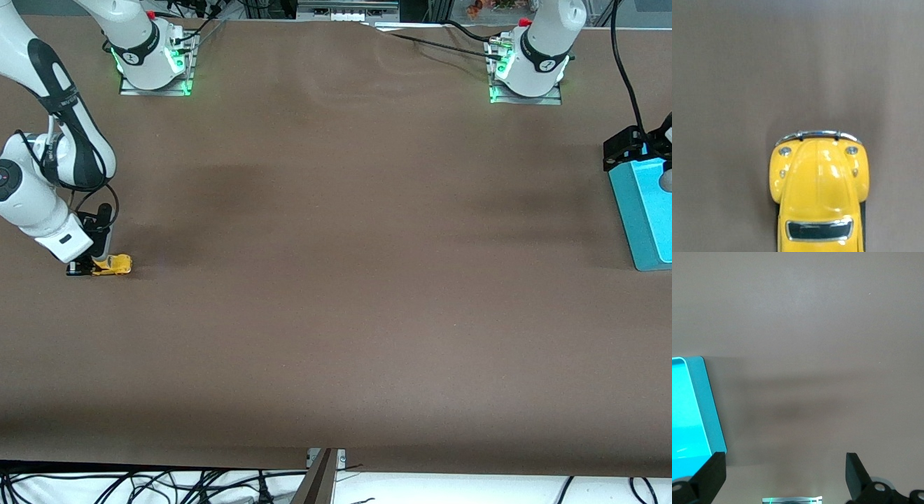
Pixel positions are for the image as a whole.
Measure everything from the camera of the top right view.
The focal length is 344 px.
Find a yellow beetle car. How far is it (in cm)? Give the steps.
Location: (818, 234)
Opposite edges: (777, 236), (864, 236)
Span in the image = 864 - 777 = 87 px
Real span ≈ 3.8 cm
Depth = focal length * real span / span in the image = 344 * 3.8 / 87 = 15.0 cm
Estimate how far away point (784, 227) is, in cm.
14.8
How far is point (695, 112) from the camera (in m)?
0.16
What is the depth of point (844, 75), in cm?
16.3
